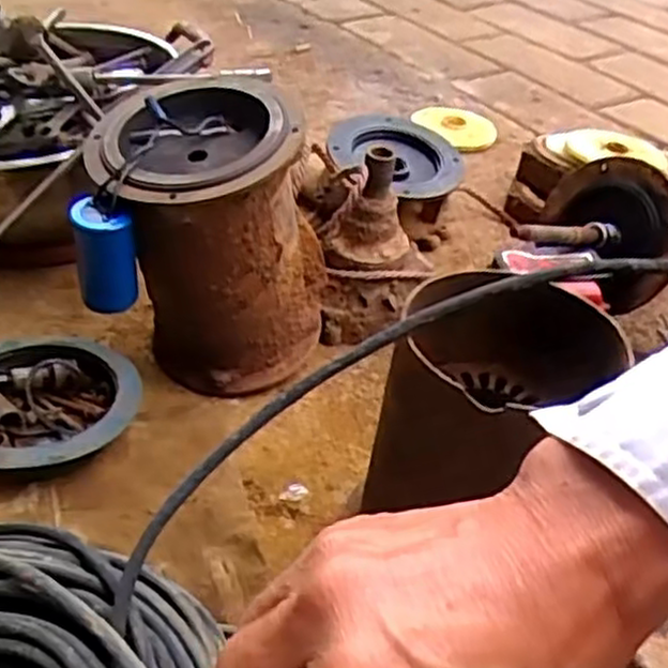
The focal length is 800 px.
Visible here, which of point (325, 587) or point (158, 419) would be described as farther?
point (158, 419)

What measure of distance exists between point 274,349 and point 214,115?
182 millimetres

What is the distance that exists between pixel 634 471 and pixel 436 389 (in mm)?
191

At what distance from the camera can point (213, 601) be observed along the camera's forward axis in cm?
47.8

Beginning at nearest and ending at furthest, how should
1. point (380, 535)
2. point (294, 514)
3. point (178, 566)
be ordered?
point (380, 535) → point (178, 566) → point (294, 514)

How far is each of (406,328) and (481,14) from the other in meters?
1.302

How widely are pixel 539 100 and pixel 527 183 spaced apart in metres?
0.359

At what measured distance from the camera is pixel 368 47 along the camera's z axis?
132.7 centimetres

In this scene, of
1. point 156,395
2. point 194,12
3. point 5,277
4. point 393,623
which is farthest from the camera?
point 194,12

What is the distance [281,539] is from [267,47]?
98.2cm

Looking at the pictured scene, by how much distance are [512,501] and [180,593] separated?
234 mm

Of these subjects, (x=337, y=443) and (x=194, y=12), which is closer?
(x=337, y=443)

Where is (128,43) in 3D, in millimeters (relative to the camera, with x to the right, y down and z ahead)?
(-220, -310, 862)

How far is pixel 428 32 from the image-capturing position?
142.2cm

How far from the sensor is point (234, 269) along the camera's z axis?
561mm

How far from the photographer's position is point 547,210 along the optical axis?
80.5cm

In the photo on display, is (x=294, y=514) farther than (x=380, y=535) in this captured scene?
Yes

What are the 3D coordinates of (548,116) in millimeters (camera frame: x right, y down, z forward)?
(304, -309, 1171)

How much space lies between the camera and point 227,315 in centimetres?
58.8

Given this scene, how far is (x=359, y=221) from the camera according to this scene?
0.694 meters

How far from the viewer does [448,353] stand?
52.0 centimetres

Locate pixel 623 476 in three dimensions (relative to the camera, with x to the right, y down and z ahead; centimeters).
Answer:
(8.0, 4.0, 22.3)

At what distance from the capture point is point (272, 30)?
1.353 meters
